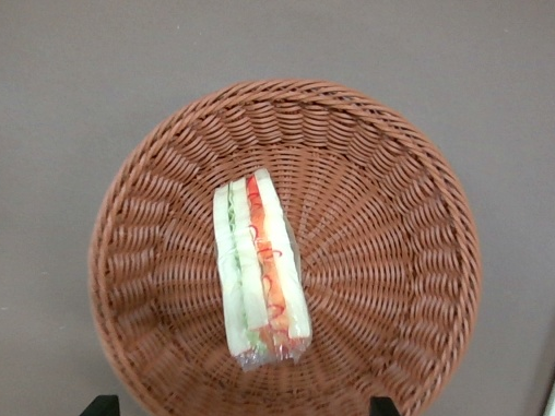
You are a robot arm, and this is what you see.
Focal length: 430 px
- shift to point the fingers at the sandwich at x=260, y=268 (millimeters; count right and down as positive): [1, -33]
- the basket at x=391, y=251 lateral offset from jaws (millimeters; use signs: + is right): 107
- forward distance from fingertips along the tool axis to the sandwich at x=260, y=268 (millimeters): 118
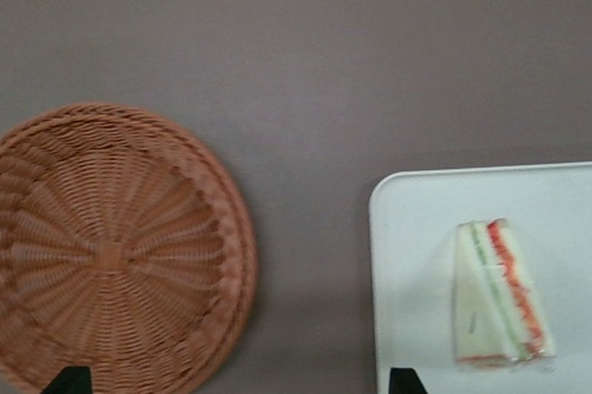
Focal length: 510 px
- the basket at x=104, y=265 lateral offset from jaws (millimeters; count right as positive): -166
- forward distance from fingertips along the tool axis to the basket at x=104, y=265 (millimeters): 344
